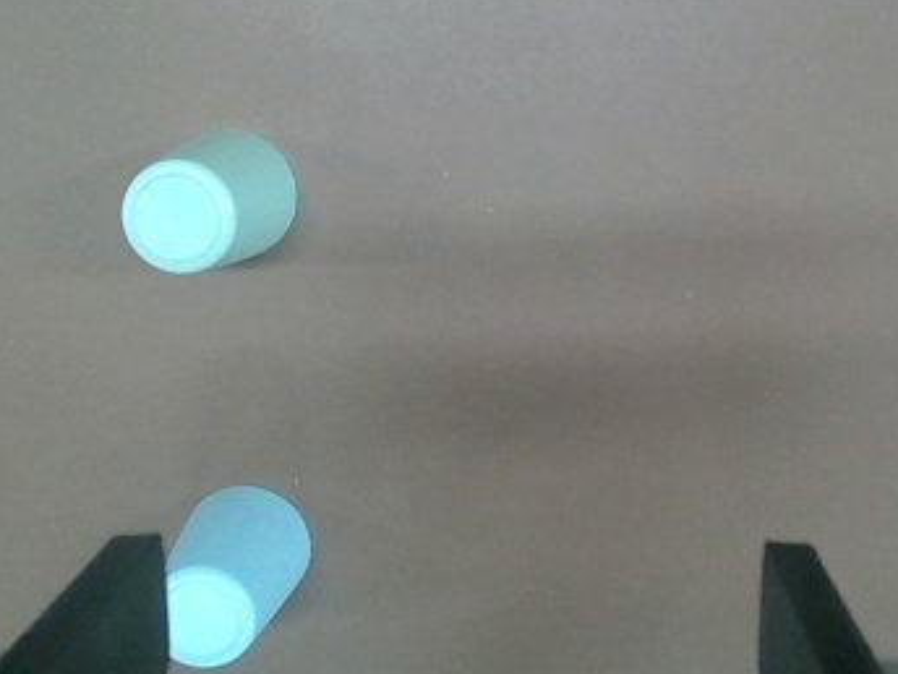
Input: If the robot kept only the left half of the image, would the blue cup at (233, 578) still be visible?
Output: Yes
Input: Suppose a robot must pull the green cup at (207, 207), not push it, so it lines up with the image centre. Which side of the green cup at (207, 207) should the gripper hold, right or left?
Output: Right
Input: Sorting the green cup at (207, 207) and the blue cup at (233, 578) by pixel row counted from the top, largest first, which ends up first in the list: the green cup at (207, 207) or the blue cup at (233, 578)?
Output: The blue cup
